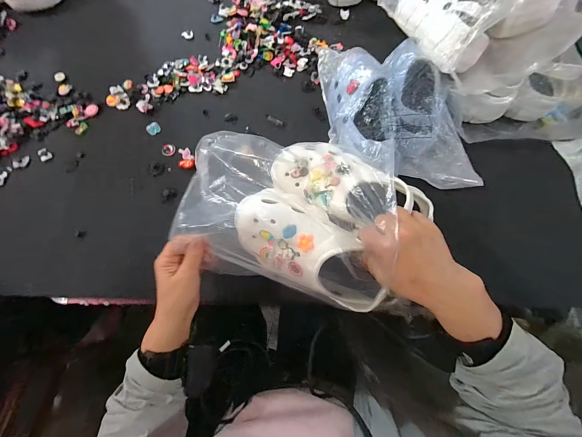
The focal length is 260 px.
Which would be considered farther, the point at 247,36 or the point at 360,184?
the point at 247,36

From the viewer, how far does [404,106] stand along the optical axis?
1.460 feet

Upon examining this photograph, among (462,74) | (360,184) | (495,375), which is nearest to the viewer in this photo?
(495,375)

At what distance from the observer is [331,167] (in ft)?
1.296

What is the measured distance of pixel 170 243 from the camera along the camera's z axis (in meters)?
0.337

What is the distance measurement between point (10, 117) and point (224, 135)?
1.621ft

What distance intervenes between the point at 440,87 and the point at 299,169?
0.309m

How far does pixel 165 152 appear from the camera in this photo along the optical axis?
1.700 feet

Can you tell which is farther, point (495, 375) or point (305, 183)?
point (305, 183)

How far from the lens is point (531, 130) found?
0.534m

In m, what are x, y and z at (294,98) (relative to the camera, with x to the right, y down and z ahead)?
(0.007, -0.270, 0.575)

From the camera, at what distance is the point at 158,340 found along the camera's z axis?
32.5 cm

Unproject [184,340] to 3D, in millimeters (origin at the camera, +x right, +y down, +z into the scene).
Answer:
(-145, 164, 346)

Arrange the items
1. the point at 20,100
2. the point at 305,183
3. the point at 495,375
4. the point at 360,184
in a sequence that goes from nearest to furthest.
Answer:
1. the point at 495,375
2. the point at 360,184
3. the point at 305,183
4. the point at 20,100

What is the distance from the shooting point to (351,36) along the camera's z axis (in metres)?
0.672

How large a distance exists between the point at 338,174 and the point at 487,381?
29.3 cm

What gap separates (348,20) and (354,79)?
1.156 ft

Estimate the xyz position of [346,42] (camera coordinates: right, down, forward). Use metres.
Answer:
(0.142, -0.451, 0.657)

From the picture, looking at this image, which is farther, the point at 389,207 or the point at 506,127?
the point at 506,127

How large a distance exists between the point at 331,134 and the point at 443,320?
37.1 cm

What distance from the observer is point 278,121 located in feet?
1.800

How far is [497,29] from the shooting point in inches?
18.23

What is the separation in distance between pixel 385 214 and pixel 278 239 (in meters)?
0.143
